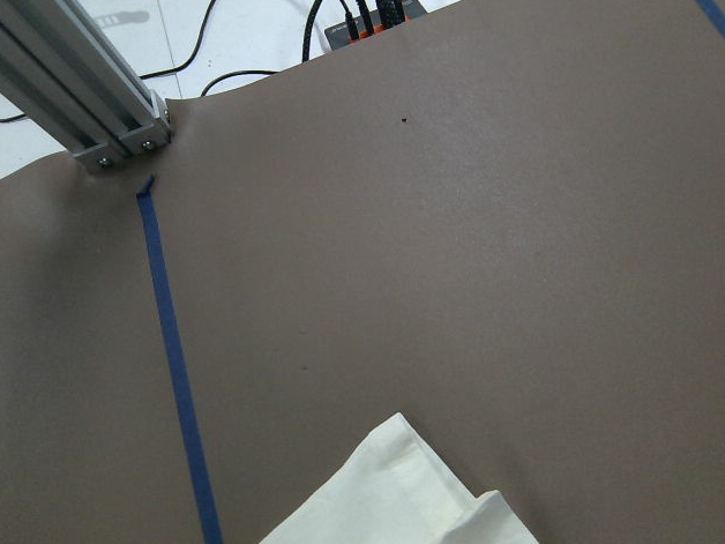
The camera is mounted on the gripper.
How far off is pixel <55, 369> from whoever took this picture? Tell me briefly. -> The camera sees pixel <55, 369> at a depth of 337 mm.
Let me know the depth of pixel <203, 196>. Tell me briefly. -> From where the picture was taken, pixel <203, 196> is about 364 mm away.
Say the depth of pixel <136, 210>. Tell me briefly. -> In camera coordinates, pixel <136, 210> has a depth of 369 mm.
